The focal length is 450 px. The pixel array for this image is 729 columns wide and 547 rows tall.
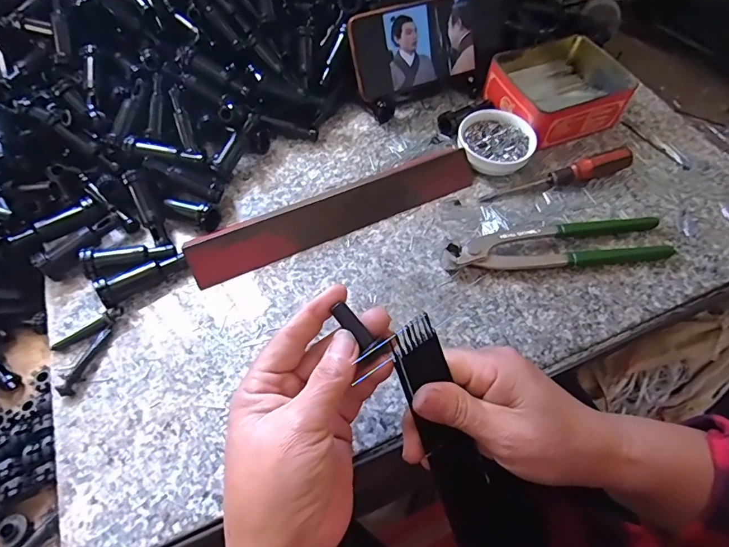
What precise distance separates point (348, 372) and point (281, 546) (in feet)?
0.267

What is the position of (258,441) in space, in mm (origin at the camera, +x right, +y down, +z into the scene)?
(-49, 78, 213)

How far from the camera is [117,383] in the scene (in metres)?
0.321

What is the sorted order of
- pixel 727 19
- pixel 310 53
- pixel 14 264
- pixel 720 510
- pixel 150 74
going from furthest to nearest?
1. pixel 727 19
2. pixel 310 53
3. pixel 150 74
4. pixel 14 264
5. pixel 720 510

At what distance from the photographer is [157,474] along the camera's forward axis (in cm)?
29.3

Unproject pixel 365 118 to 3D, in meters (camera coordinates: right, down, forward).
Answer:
(0.001, -0.165, 0.469)

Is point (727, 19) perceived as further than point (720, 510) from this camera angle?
Yes

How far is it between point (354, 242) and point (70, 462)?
250 mm

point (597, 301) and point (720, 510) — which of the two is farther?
point (597, 301)

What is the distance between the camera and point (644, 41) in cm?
60.2

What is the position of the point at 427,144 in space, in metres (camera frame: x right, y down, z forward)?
(0.065, -0.131, 0.447)

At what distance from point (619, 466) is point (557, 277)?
0.164 meters

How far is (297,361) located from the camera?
0.821 ft

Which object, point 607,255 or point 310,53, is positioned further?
point 310,53

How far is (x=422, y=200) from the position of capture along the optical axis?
1.358 ft

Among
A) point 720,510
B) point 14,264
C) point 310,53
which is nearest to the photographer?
point 720,510

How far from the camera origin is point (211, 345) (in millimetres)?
337

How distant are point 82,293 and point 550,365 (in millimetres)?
367

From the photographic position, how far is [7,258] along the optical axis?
1.134ft

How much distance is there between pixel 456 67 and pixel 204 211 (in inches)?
11.75

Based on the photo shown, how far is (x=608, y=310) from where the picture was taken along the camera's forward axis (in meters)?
0.358

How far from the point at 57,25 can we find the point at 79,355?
1.032 ft

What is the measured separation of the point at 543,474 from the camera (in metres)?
0.241
